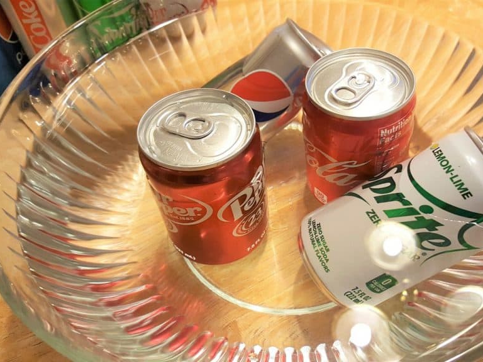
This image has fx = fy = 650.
the silver pepsi can seen at (274, 75) how wide
Answer in metres. Just the number.
Answer:
0.049
Roughly how long would you say the can top seen at (195, 129) is in metres? Just the number.
Answer:
0.050
distance camera the silver pepsi can seen at (274, 75)
Answer in metres. Just the number.
Answer:
0.337
From the camera, how far is the can top seen at (195, 129) in metres? Just the number.
Answer:
0.280
